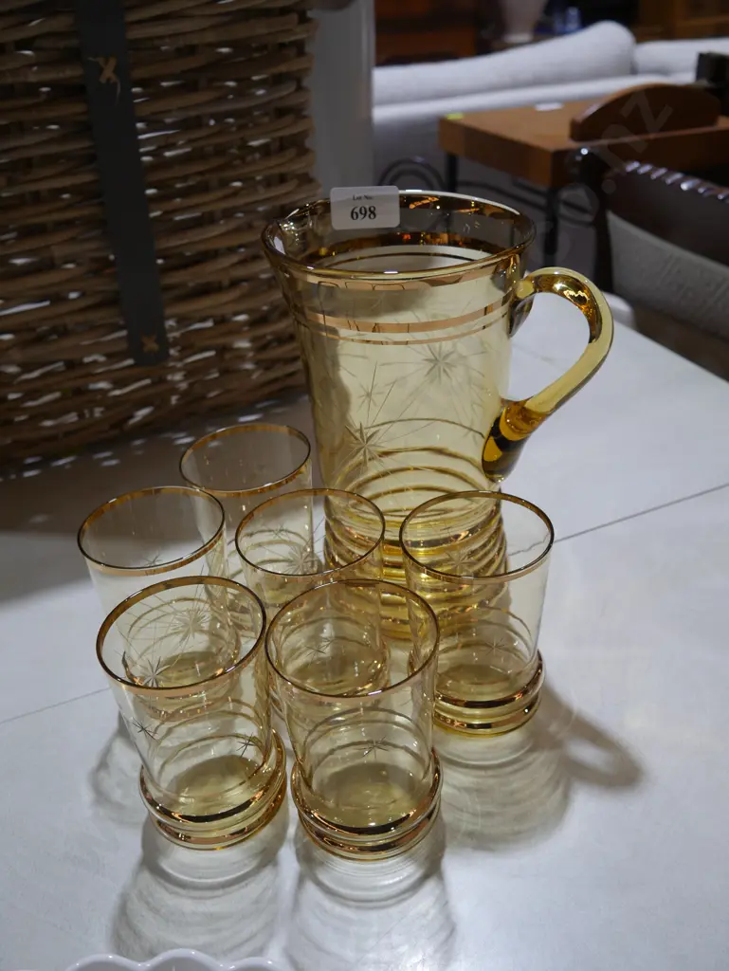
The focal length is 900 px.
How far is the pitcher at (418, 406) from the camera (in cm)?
47.6
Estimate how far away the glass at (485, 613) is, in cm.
43.3
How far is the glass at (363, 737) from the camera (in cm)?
38.0
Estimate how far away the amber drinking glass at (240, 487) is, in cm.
50.5
